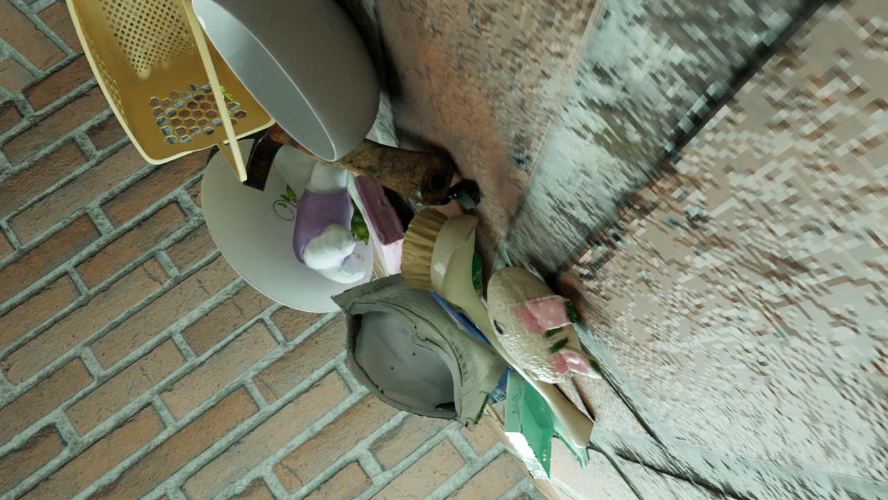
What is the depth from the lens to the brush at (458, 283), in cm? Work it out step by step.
Edge pixels: (404, 237), (592, 420)
Actual size across the view ≈ 20.8 cm
Apparent size = √((592 − 404)² + (420 − 237)²) = 262 px
Focal length ≈ 640 px
Distance from the camera = focal length × actual size / apparent size = 640 × 20.8 / 262 = 50.8 cm
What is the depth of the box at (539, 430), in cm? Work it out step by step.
Edge pixels: (507, 374), (584, 467)
Actual size across the view ≈ 13.0 cm
Apparent size = √((584 − 507)² + (467 − 374)²) = 121 px
Distance from the camera = focal length × actual size / apparent size = 640 × 13.0 / 121 = 68.8 cm
